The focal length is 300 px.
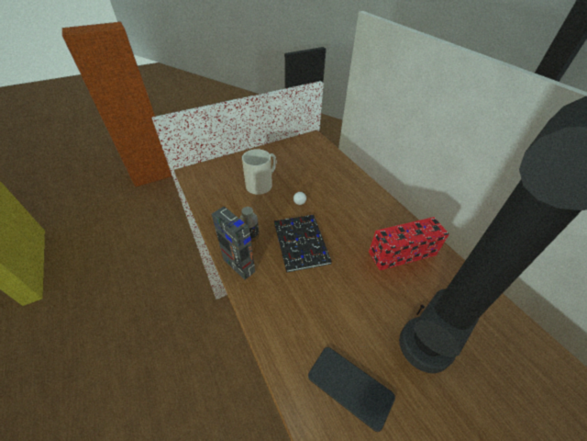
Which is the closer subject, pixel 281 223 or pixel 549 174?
pixel 549 174

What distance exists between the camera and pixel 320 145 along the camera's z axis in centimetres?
117.3

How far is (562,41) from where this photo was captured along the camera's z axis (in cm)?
193.0

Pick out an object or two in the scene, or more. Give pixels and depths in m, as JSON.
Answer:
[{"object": "box", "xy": [407, 243], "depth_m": 0.723}, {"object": "mug", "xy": [258, 174], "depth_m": 0.911}, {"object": "book", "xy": [302, 243], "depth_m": 0.820}]

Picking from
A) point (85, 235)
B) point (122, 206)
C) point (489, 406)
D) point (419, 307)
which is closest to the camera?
point (489, 406)

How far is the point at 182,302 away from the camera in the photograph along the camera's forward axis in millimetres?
1708

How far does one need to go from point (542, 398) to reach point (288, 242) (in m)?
0.62

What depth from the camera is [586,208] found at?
275 millimetres

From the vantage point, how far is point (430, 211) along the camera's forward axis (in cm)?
104.7

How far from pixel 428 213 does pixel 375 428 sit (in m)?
0.74

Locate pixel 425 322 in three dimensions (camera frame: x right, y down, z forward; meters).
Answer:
(0.233, 0.179, 0.525)

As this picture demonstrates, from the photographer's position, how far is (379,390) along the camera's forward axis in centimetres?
57.5

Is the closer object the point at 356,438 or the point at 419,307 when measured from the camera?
the point at 356,438

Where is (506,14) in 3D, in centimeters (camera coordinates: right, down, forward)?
(144.5, -139.6, 201.4)

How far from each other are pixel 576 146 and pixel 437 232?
0.51 m

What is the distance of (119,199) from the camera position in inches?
90.03

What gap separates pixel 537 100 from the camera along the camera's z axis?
659 millimetres

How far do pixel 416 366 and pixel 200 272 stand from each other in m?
1.50
